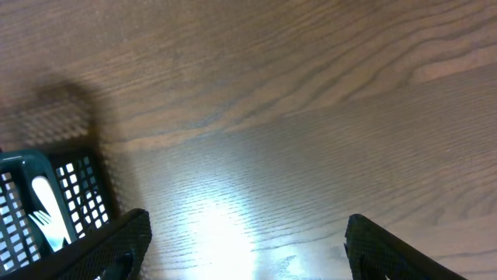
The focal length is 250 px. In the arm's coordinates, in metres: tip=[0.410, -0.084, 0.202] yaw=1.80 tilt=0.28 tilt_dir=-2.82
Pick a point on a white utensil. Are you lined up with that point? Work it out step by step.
White utensil: at (40, 183)
Where the gripper would land: (252, 142)
Offset right in the picture ≈ -0.271 m
Offset up in the picture ≈ -0.055 m
Picture right, in the arm's axes = (cos(yaw), sin(yaw)) = (cos(1.80), sin(1.80)) = (-0.227, 0.974)
Picture up, in the arm's axes = (-sin(yaw), cos(yaw)) = (-0.974, -0.227)
Move = offset right × picture right + offset up × picture up = -0.271 × (-0.227, 0.974) + (-0.055) × (-0.974, -0.227) = (0.115, -0.251) m
Goal = tip + move = (0.410, -0.084) + (0.115, -0.251) = (0.525, -0.335) m
Length of the move = √(0.115² + (-0.251)²) = 0.276 m
Lined up (within 0.02 m)? 0.276 ≥ 0.02, so no
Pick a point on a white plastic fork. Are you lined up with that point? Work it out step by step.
White plastic fork: at (49, 226)
Where the gripper would land: (252, 142)
Offset right in the picture ≈ -0.264 m
Offset up in the picture ≈ -0.112 m
Picture right, in the arm's axes = (cos(yaw), sin(yaw)) = (cos(1.80), sin(1.80)) = (-0.227, 0.974)
Picture up, in the arm's axes = (-sin(yaw), cos(yaw)) = (-0.974, -0.227)
Move = offset right × picture right + offset up × picture up = -0.264 × (-0.227, 0.974) + (-0.112) × (-0.974, -0.227) = (0.169, -0.232) m
Goal = tip + move = (0.410, -0.084) + (0.169, -0.232) = (0.579, -0.316) m
Length of the move = √(0.169² + (-0.232)²) = 0.287 m
Lined up (within 0.02 m)? 0.287 ≥ 0.02, so no
